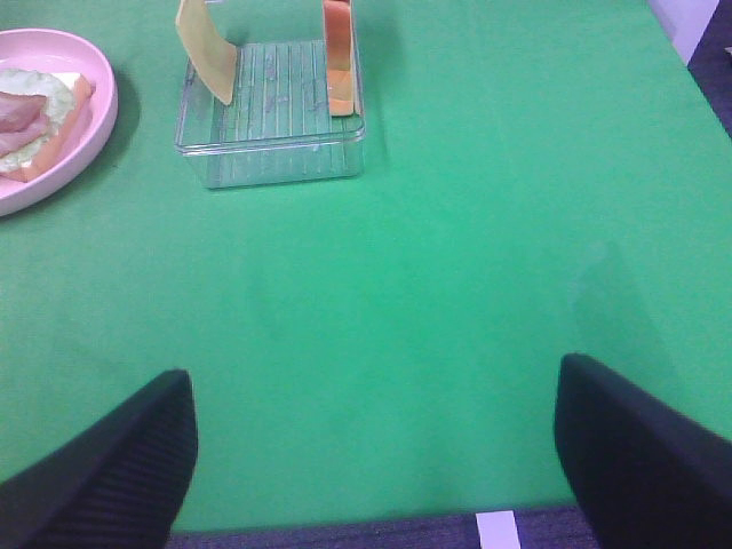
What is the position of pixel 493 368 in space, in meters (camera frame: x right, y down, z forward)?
(0.077, 0.070, 0.346)

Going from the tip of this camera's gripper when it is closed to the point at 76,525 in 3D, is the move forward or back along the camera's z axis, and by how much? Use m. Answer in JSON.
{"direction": "back", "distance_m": 0.049}

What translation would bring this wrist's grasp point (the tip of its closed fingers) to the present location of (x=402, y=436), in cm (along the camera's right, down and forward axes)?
(2.0, 7.3, 20.6)

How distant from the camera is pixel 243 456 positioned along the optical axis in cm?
32.5

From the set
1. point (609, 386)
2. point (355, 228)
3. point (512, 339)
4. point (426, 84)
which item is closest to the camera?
point (609, 386)

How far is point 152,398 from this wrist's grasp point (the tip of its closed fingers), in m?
0.04

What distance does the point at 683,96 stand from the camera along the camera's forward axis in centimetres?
46.7

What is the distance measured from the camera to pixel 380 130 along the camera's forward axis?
463 millimetres

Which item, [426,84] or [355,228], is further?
[426,84]

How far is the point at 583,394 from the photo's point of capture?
10.7 cm

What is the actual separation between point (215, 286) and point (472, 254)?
17.7cm

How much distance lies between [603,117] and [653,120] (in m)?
0.04

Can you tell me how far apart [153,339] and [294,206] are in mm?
134

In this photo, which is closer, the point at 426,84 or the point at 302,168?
the point at 302,168

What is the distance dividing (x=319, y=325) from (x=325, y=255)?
0.05 metres

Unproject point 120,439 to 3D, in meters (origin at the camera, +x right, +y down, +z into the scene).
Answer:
(-0.037, 0.028, 0.087)

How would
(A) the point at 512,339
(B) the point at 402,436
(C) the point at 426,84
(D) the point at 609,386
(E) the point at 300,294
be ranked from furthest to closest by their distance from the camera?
1. (C) the point at 426,84
2. (E) the point at 300,294
3. (A) the point at 512,339
4. (B) the point at 402,436
5. (D) the point at 609,386

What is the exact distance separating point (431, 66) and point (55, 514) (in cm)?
48.7

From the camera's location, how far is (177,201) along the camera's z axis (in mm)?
431

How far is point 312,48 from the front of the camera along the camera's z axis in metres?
0.53

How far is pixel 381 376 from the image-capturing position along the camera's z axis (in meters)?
0.35

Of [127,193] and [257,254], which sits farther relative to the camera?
[127,193]

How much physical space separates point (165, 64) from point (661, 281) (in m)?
0.45

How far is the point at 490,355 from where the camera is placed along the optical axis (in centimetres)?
35.1

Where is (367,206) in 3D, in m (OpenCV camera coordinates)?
(0.001, -0.035, 0.420)

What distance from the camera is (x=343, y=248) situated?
1.313 ft

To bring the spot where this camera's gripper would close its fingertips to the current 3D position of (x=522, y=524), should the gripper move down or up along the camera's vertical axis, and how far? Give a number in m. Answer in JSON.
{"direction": "down", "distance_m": 0.108}
